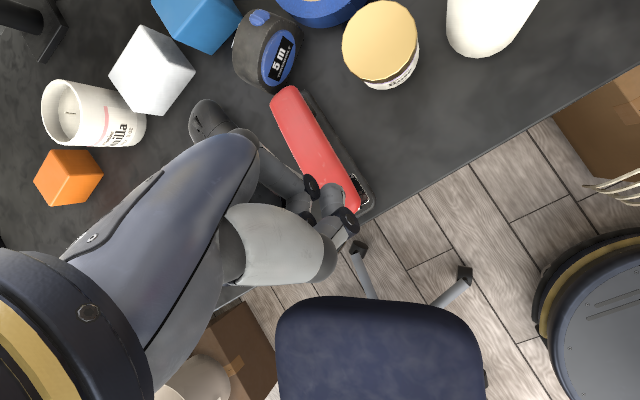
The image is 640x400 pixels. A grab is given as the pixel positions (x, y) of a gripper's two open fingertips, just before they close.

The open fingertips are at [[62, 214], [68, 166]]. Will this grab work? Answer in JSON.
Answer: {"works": false, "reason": "finger_hits_object"}

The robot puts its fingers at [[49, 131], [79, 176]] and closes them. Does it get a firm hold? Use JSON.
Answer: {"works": false, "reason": "finger_hits_object"}

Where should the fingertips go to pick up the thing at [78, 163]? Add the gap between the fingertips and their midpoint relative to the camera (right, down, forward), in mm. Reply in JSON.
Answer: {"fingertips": [[72, 146], [74, 205]], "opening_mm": 90, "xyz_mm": [-369, -35, 459]}

